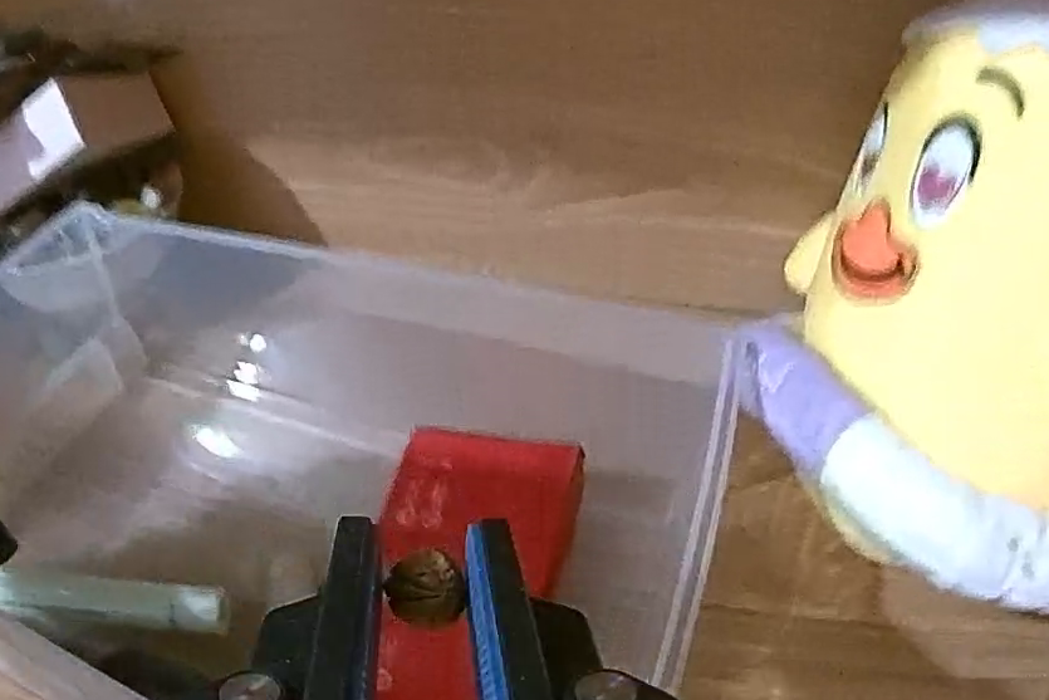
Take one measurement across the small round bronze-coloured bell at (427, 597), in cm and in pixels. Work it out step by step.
Physical size: about 1.2 cm
Endpoints: (413, 553), (437, 626)
Size in pixels = sqrt((437 - 413)^2 + (626 - 553)^2) = 77 px
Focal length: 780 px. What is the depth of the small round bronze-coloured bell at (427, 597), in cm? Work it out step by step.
Distance from the camera = focal length * physical size / size in pixels = 780 * 1.2 / 77 = 12.2 cm
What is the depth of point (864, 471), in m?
0.16
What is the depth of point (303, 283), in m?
0.26
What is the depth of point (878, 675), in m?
0.19
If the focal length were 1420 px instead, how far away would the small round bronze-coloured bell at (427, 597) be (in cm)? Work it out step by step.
Distance from the camera = focal length * physical size / size in pixels = 1420 * 1.2 / 77 = 22.1 cm
